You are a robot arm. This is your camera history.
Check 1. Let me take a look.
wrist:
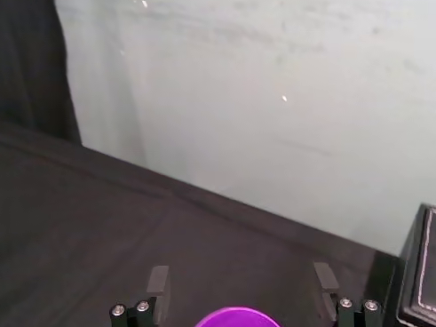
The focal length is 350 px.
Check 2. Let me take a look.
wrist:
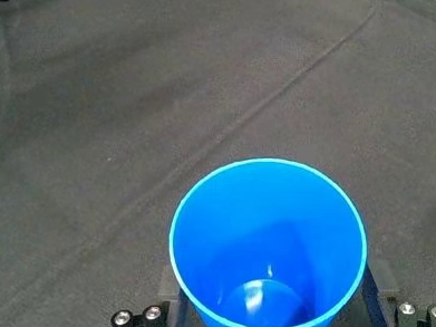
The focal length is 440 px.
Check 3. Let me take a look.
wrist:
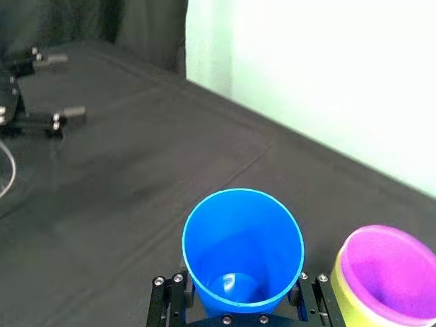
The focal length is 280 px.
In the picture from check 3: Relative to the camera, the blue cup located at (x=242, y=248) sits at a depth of 18.0 centimeters.
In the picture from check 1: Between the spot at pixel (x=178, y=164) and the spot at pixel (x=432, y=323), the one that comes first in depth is the spot at pixel (x=432, y=323).
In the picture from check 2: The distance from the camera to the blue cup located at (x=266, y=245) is 19.9 centimeters.
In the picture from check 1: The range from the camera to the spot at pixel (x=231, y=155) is 78.0 centimeters.
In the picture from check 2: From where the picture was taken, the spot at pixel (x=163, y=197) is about 25.8 centimeters away.
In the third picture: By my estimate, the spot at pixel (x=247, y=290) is 18.6 centimeters from the camera.
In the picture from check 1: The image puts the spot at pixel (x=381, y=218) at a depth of 66.1 centimeters.
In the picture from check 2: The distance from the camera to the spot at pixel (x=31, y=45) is 36.1 centimeters.
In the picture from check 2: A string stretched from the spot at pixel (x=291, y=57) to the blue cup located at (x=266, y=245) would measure 18.2 centimeters.
